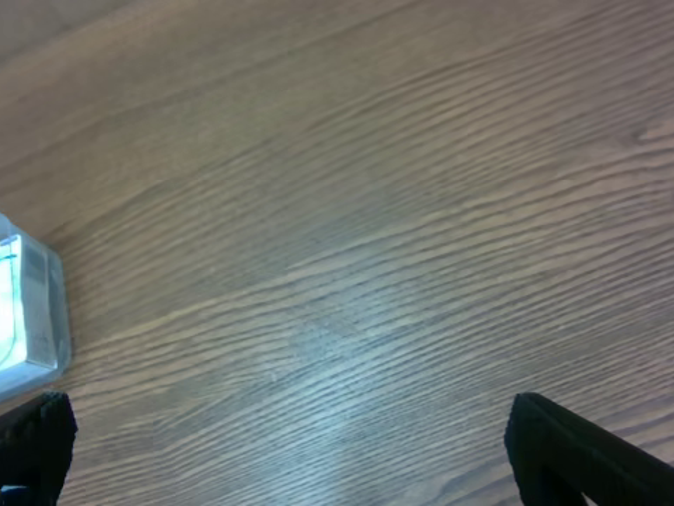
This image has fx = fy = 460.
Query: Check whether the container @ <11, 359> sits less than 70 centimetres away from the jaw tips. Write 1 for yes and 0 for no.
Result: 1
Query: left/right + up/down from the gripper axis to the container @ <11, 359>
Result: left by 18.8 centimetres / down by 12.5 centimetres
